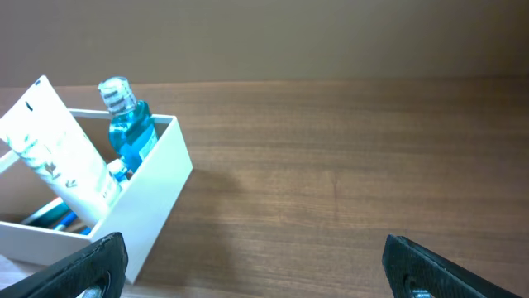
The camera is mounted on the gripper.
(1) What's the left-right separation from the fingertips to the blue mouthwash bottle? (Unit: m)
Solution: 0.152 to the left
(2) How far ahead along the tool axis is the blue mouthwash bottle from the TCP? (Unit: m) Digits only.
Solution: 0.217
